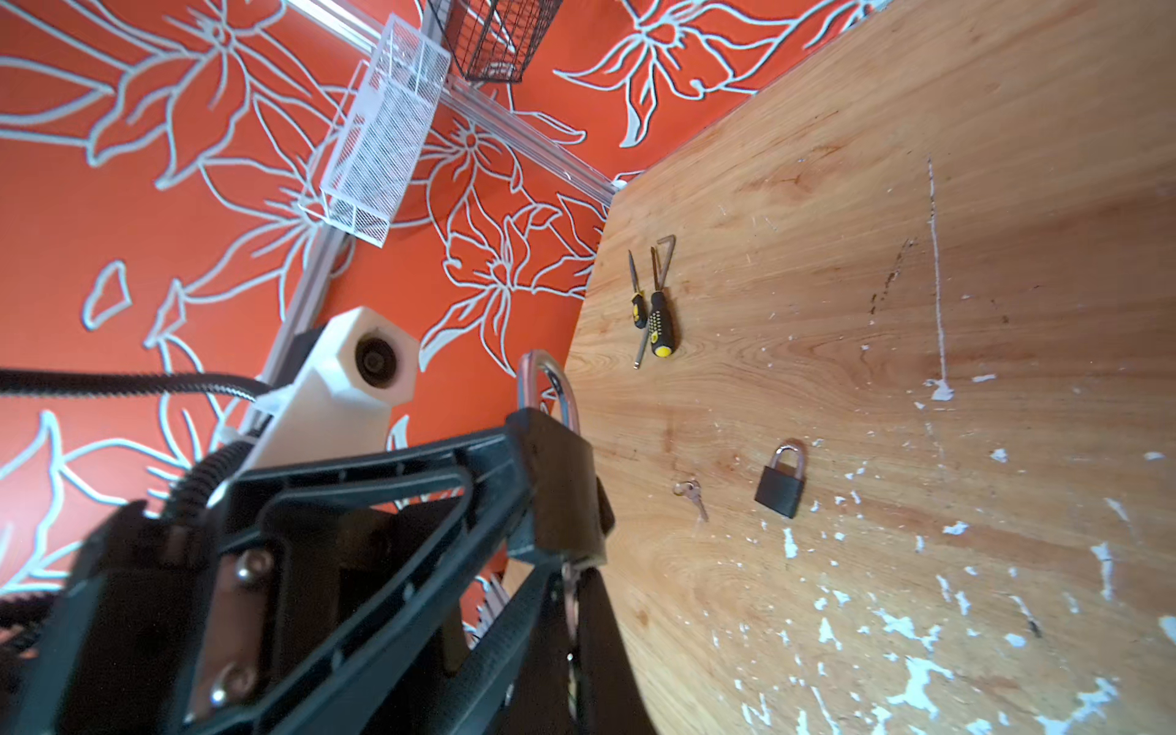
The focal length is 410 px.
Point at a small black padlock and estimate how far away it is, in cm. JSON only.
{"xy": [778, 493], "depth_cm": 32.1}
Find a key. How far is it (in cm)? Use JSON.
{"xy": [688, 488], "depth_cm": 41.4}
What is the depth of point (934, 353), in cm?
27.1
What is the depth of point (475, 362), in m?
0.75
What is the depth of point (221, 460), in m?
0.14
